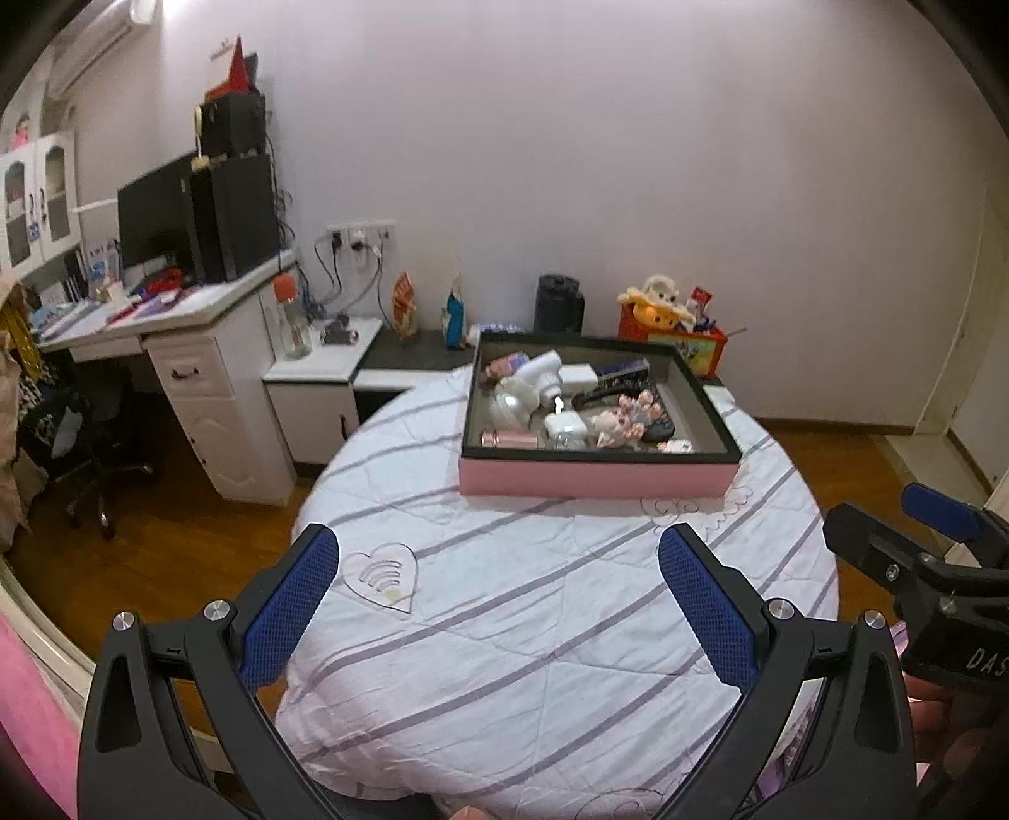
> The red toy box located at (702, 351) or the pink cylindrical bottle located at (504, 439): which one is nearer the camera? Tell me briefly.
The pink cylindrical bottle is closest.
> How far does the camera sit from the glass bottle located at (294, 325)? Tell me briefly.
I'd say 41.2 inches.
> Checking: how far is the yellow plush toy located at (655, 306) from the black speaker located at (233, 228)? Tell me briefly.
That's roughly 49.0 inches.
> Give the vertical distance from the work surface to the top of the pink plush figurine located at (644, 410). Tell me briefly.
Its top is 2.3 inches up.
